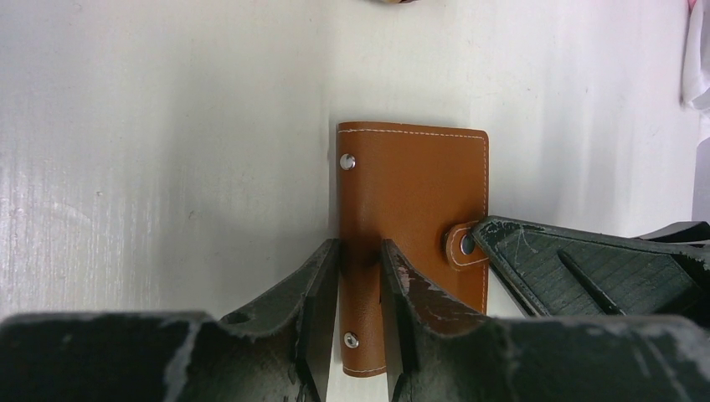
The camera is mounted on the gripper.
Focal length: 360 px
which is nearer, the spot at pixel column 671, row 41 or the spot at pixel column 356, row 380
Use a full sentence.
Answer: Comparing the spot at pixel column 671, row 41 and the spot at pixel column 356, row 380, the smaller distance from the camera belongs to the spot at pixel column 356, row 380.
Depth of the spot at pixel column 632, row 53 from the viewer? Use a full sentence.
Answer: The spot at pixel column 632, row 53 appears at a camera distance of 28.2 centimetres.
Does the camera see the spot at pixel column 157, row 55 from a shorter distance than the spot at pixel column 481, row 115?
Answer: yep
Looking at this photo, what's the depth of the spot at pixel column 673, row 123? Use a full sentence.
Answer: Relative to the camera, the spot at pixel column 673, row 123 sits at a depth of 33.8 centimetres.
